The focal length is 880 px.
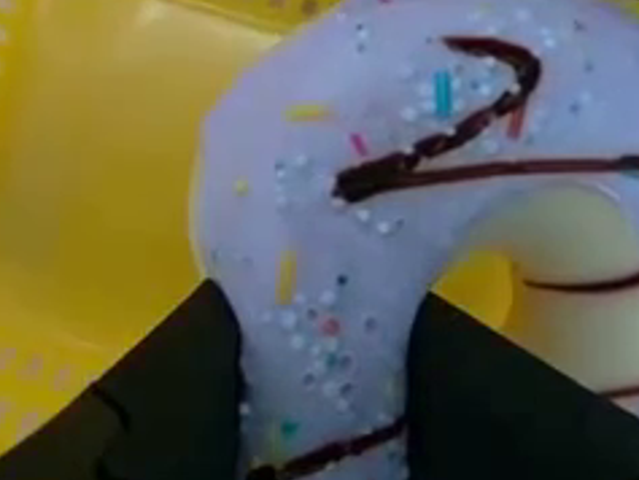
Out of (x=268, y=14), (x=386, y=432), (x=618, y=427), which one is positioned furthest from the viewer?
(x=268, y=14)

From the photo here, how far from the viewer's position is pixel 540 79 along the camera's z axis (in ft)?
0.304

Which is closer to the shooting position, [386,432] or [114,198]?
[386,432]

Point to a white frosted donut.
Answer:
[502,257]

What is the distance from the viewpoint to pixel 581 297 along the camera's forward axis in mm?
108

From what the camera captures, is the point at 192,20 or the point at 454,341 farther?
the point at 192,20

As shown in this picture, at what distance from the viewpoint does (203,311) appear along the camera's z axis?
0.308 feet

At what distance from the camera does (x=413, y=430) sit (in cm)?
9.5

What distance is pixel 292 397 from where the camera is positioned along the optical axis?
90 mm

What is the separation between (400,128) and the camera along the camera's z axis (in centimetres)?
8.9

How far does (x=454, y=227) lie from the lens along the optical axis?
9.3 centimetres

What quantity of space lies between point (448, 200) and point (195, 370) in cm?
3.2

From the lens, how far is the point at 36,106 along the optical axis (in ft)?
0.661

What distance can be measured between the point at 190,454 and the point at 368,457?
3.1 cm

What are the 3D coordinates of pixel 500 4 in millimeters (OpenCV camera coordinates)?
(19, -25, 94)

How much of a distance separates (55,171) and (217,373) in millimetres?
138

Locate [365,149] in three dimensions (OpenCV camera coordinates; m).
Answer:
(0.004, -0.009, 0.089)

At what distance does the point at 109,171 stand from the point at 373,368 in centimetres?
12.9
